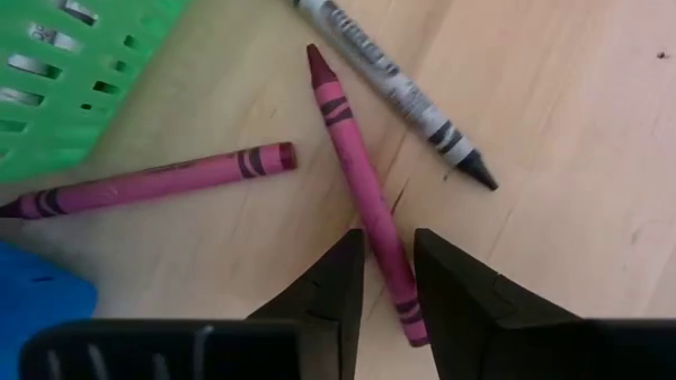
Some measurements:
In the tool frame, the up-or-down offset from the tool line to the maroon crayon at x=359, y=188 is two centimetres up.
The side-to-side move that centers the gripper on the maroon crayon at x=359, y=188 is one centimetre left.
